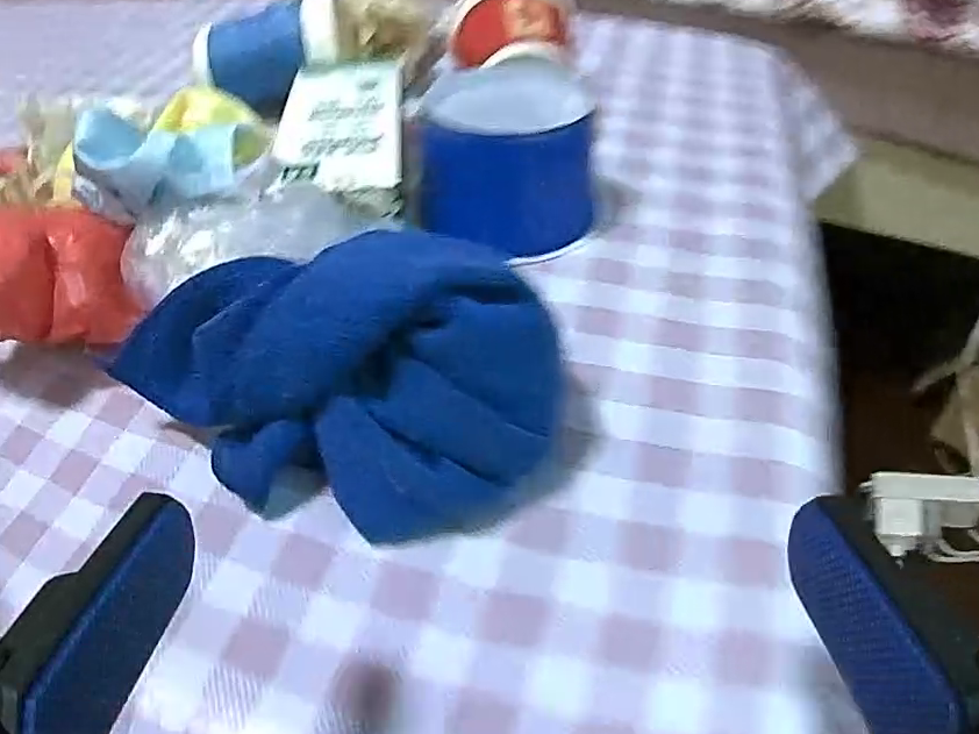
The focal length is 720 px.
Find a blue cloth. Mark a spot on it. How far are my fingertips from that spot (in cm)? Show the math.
Where the fingertips would meet: pixel (495, 489), depth ≈ 12.9 cm
Blue cloth: pixel (400, 361), depth ≈ 17.8 cm
Ahead = object depth − fingertip depth = 17.8 − 12.9 = 4.9 cm
Right of the fingertips ≈ -2.4 cm
Down from the fingertips ≈ -1.9 cm
Straight-line distance = √(ahead² + right² + down²) = √(4.9² + (-2.4)² + (-1.9)²) = 5.8 cm
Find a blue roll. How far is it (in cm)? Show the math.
Pixel: (504, 144)
Edges: (421, 157), (591, 159)
Size in pixels = √((591 − 421)² + (159 − 157)²) = 170 px
Actual size ≈ 6.6 cm
Distance from the camera = focal length × actual size ÷ size in pixels = 720 × 6.6 ÷ 170 = 28.0 cm
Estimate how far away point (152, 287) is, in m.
0.210
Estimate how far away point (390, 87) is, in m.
0.318
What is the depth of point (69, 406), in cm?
21.9
